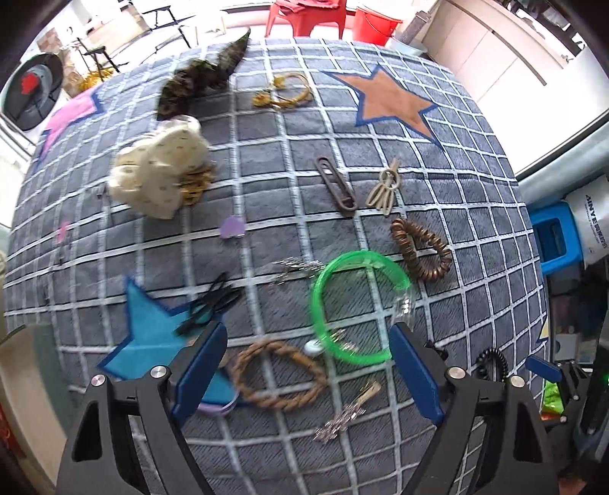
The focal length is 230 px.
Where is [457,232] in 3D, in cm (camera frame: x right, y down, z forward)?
(14.1, -2.7, 18.8)

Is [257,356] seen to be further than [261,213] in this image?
No

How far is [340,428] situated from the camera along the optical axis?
13.8 centimetres

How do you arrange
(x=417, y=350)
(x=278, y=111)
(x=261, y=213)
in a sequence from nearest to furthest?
(x=417, y=350), (x=261, y=213), (x=278, y=111)

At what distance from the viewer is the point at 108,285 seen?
138mm

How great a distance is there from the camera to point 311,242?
167 millimetres

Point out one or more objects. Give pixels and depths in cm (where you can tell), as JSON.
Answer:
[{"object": "silver clip", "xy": [348, 413], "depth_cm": 14.0}, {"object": "braided rope ring", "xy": [280, 375]}, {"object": "beige clip", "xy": [386, 189], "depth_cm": 18.2}, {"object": "cream scrunchie", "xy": [160, 177], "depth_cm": 12.5}, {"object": "gold chain", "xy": [284, 95]}, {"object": "green bangle", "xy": [356, 308]}]

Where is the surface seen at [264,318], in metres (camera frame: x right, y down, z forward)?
(-0.028, 0.039, 0.152)

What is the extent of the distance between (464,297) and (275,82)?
11.05 inches

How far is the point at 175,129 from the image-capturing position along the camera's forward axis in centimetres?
11.7

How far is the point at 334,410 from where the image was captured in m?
0.145

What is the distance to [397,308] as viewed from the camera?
0.157 m

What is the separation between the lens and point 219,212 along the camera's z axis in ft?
0.534

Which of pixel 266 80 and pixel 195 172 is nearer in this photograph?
pixel 195 172

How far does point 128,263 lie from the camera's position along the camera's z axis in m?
0.145

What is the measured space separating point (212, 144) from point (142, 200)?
8.1cm

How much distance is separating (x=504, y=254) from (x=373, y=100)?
0.743ft

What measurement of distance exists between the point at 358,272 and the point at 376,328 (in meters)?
0.043
